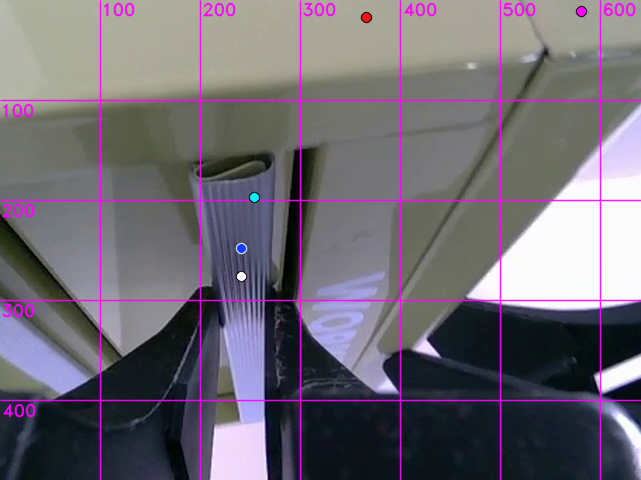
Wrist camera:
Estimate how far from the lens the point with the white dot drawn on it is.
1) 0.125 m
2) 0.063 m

1)

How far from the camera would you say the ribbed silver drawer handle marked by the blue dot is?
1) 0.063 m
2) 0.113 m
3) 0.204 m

2)

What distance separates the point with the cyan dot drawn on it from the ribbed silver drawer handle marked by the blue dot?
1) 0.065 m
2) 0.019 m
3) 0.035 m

2)

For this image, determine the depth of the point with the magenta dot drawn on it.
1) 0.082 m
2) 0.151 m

1)

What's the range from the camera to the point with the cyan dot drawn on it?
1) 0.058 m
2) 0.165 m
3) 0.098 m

3)

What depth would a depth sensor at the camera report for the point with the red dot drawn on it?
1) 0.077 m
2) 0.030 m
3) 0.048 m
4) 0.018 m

1)

